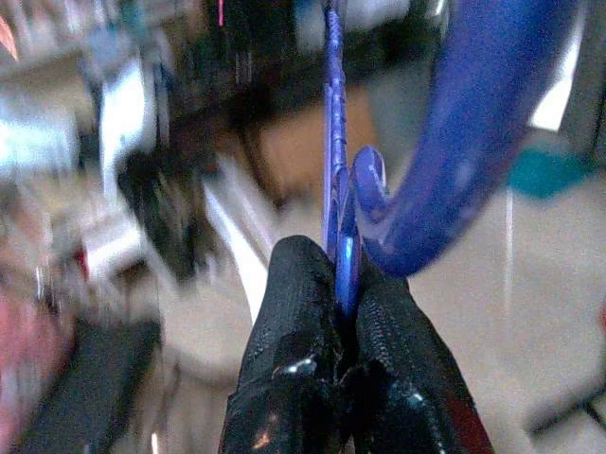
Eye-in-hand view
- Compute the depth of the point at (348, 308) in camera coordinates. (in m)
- About 0.071 m from the camera.
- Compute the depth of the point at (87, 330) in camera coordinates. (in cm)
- The point at (87, 330) sits about 92.7 cm away.
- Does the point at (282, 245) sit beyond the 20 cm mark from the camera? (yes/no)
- no
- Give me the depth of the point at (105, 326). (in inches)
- 36.0 in or so.
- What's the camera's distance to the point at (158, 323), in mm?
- 886 mm from the camera.
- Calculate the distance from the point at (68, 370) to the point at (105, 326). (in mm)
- Approximately 115 mm.
